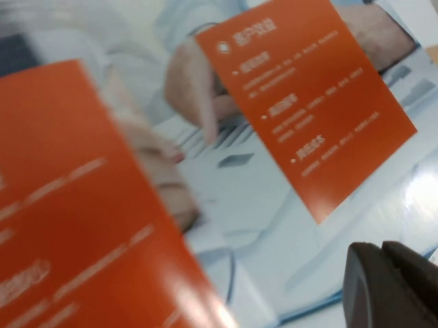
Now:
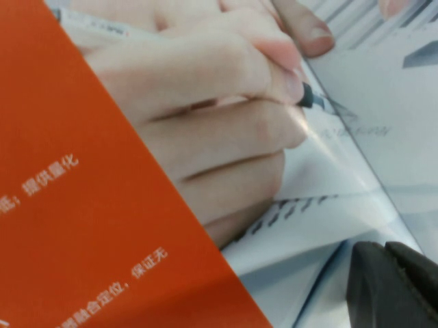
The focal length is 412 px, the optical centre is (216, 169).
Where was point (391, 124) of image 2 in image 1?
[214, 192]
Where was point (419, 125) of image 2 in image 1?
[229, 193]
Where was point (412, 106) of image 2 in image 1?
[224, 184]
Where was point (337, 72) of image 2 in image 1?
[185, 169]
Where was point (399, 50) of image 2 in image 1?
[215, 159]
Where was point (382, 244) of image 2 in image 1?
on the gripper
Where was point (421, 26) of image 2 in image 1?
[225, 149]
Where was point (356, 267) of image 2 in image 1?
on the gripper
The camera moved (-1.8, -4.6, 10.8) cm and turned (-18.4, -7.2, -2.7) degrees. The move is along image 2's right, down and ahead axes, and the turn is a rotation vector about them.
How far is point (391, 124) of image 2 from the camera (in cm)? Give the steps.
Match in image 1: (214, 192)
Lens distortion: small
Without the rotation = (214, 192) rotated by (18.4, 7.2, 2.7) degrees = (269, 58)
Disparity in x = 269 - 391 = -122 px
Pixels from centre = 269 - 216 = 53 px
Depth = (focal length * move right - pixels from centre * move ahead) / disparity = (412 * (-1.8) - 53 * 10.8) / (-122) = (-741.6 - 572.4) / (-122) = -1314 / (-122) = 10.8 cm
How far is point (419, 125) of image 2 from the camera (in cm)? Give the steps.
Match in image 1: (229, 193)
Lens distortion: small
Without the rotation = (229, 193) rotated by (18.4, 7.2, 2.7) degrees = (285, 59)
Disparity in x = 285 - 419 = -134 px
Pixels from centre = 285 - 216 = 69 px
Depth = (focal length * move right - pixels from centre * move ahead) / disparity = (412 * (-1.8) - 69 * 10.8) / (-134) = (-741.6 - 745.2) / (-134) = -1486.8 / (-134) = 11.1 cm
